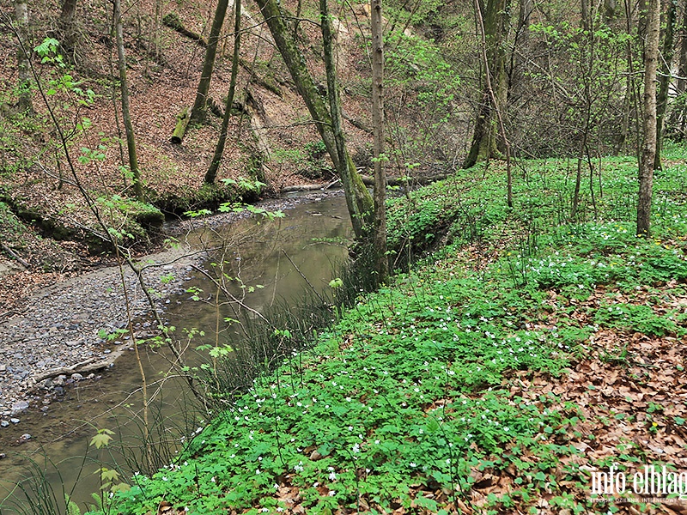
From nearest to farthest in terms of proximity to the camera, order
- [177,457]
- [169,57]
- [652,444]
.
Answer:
1. [652,444]
2. [177,457]
3. [169,57]

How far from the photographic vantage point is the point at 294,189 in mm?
20967

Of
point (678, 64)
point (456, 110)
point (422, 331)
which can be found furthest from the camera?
point (678, 64)

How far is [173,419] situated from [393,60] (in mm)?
8963

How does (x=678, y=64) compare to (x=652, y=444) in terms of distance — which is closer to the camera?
(x=652, y=444)

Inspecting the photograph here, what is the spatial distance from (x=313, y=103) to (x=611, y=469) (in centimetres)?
817

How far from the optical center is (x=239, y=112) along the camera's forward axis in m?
21.1

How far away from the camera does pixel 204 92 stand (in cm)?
1860

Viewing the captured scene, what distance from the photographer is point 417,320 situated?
558cm

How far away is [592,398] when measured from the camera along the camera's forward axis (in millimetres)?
3810

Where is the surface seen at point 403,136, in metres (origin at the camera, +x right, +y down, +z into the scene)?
(1.92, -3.91, 14.26)

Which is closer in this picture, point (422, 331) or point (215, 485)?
point (215, 485)

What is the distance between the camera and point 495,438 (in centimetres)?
340

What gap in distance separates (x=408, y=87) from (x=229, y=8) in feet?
54.3

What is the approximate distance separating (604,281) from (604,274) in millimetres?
117

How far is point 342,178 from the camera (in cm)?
913

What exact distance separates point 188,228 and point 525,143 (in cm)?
1139

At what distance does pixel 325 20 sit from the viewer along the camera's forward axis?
7.81 meters

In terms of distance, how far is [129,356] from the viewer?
7721 mm

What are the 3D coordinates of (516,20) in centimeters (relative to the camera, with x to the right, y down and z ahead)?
(685, -939, 1755)

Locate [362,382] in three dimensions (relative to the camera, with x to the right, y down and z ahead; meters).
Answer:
(0.19, 1.24, 4.40)

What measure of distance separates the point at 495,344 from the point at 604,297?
165 cm

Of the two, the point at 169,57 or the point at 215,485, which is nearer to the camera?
the point at 215,485
